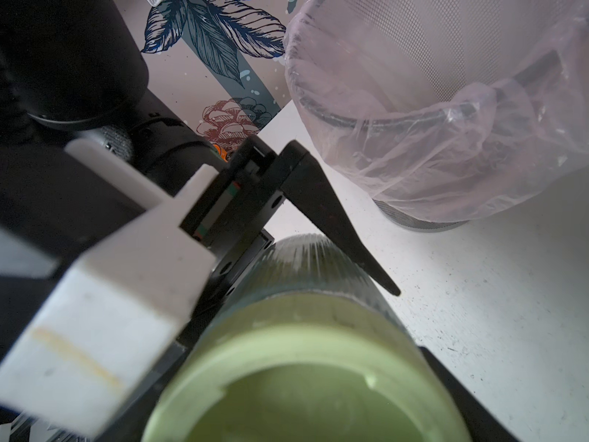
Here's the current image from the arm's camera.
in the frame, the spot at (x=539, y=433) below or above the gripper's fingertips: below
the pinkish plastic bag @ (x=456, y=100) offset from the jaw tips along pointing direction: 0.105 m
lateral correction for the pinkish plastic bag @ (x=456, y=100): right
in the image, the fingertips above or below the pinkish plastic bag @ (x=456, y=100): below
